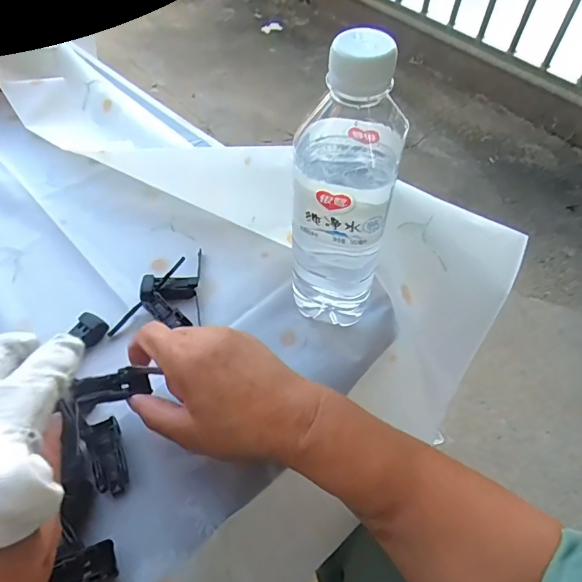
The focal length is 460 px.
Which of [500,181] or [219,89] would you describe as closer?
[500,181]

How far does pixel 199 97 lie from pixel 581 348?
1296 millimetres

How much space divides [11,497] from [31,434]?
0.104 ft

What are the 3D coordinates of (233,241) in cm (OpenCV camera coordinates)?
(-5.3, -4.6, 42.8)

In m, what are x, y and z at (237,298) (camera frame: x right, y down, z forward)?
(-0.046, 0.006, 0.394)

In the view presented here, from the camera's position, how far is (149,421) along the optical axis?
28.7 centimetres

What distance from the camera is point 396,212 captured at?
0.310 m

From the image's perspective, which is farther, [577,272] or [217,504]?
[577,272]

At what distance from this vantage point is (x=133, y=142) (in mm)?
501

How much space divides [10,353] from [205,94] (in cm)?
146.8

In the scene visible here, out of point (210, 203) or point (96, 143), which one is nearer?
point (210, 203)

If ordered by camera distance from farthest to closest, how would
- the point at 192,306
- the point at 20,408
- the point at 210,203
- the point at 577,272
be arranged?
the point at 577,272 > the point at 210,203 > the point at 192,306 > the point at 20,408

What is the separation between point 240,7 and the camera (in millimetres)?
1968

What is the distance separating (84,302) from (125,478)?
15.3cm

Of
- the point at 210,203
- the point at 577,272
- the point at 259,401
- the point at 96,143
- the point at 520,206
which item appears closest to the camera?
the point at 259,401

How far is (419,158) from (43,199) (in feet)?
3.829

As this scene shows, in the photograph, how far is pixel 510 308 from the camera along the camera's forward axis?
1013mm

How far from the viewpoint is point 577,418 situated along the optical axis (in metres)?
0.894

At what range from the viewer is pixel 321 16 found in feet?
6.251

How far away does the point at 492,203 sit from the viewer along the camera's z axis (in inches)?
50.32

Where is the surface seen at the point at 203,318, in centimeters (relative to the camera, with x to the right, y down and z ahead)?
(-7.3, 2.3, 38.1)

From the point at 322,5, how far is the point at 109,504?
208.9cm

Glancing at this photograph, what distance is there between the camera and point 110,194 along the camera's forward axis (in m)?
0.464
